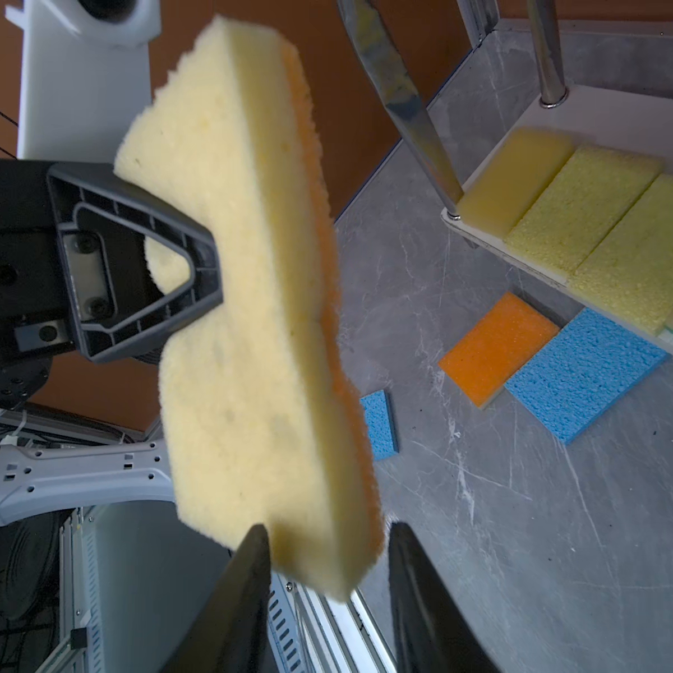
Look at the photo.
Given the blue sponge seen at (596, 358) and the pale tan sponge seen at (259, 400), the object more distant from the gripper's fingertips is the blue sponge.
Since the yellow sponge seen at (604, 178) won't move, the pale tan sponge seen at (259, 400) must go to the right in the image to meet it.
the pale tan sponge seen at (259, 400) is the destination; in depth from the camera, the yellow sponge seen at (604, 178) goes closer
